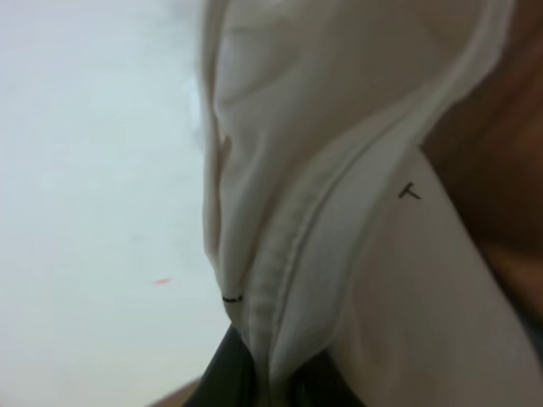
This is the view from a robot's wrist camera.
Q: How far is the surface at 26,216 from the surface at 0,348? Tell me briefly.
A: Just about 6.8 inches.
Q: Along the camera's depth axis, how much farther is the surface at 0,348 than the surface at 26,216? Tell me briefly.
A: Around 3.3 inches deeper.
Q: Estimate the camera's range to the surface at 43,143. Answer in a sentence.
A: The depth is 9.3 inches.
